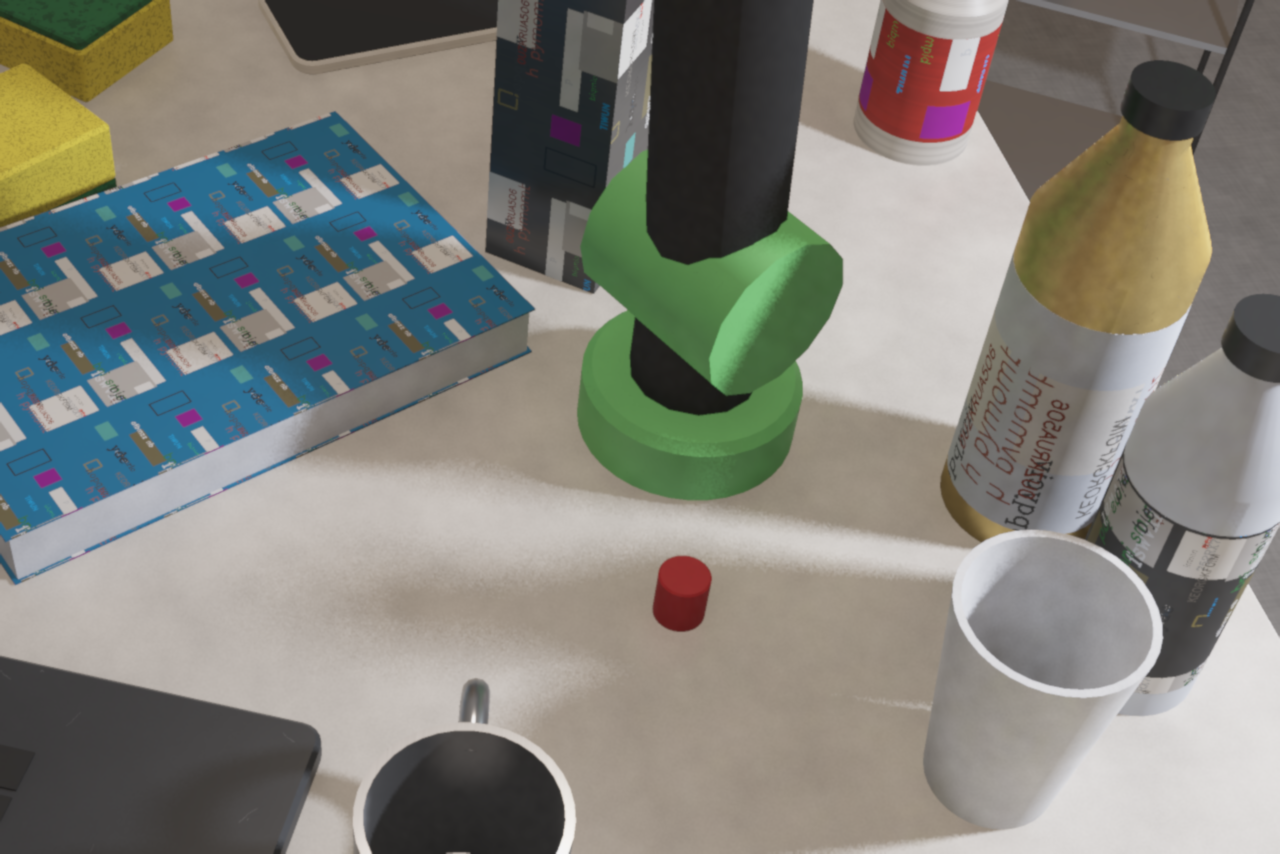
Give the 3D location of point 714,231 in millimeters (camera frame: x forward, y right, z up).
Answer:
(688, 28, 73)

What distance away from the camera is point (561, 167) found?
0.817 metres

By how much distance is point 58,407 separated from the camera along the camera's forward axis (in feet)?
2.428

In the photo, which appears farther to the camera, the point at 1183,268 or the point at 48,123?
the point at 48,123

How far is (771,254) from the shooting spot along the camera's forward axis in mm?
693

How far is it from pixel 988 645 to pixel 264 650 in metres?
0.274

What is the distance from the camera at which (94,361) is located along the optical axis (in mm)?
760

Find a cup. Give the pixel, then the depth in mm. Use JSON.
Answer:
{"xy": [1048, 638], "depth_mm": 676}

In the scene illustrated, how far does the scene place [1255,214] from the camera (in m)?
2.355

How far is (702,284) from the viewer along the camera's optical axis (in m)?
0.700

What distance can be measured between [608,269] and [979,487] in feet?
0.588

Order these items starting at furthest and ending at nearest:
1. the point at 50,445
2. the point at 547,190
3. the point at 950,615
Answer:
the point at 547,190, the point at 50,445, the point at 950,615

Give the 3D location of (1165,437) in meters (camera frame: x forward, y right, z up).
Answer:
(0.637, 0.183, -0.004)

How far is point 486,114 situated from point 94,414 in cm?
29.7

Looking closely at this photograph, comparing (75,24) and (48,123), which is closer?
(48,123)

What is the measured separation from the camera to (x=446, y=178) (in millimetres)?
909

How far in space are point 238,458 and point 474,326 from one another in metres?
0.119

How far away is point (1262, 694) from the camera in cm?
73.5
